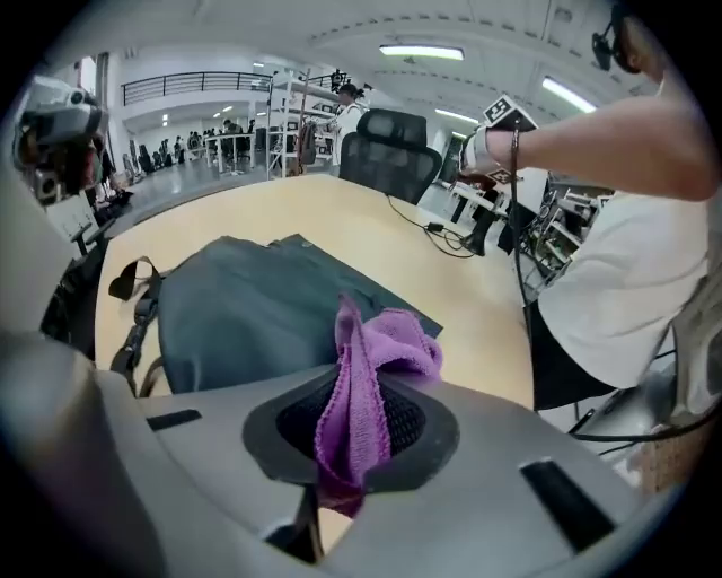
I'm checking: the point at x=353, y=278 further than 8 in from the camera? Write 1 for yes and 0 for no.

1

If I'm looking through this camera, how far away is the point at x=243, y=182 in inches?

~94.3 in.

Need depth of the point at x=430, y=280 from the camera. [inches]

~12.9 in.

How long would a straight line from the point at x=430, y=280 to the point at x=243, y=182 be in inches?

~136.8 in.

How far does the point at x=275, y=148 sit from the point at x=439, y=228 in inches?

~132.3 in.

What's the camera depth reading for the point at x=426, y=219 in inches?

~23.6 in.

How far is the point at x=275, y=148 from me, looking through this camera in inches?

~93.4 in.

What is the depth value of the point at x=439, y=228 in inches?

~20.5 in.

